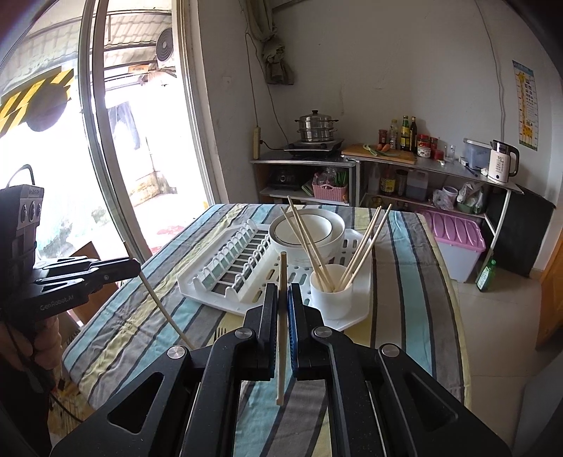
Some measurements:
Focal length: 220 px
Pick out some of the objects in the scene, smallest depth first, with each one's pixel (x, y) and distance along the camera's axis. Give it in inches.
1. white plastic cup: [335, 306], 11.8 in
2. white bowl: [327, 248], 14.9 in
3. white dish rack: [232, 274], 17.7 in
4. white bowl: [320, 228], 18.0 in
5. pink storage box: [460, 242], 38.0 in
6. white plastic cup: [451, 193], 44.4 in
7. dark glass bottle: [413, 129], 45.6 in
8. wooden cutting board: [357, 150], 47.5 in
9. dark glass bottle: [405, 140], 48.3 in
10. pink plastic basket: [324, 192], 53.1 in

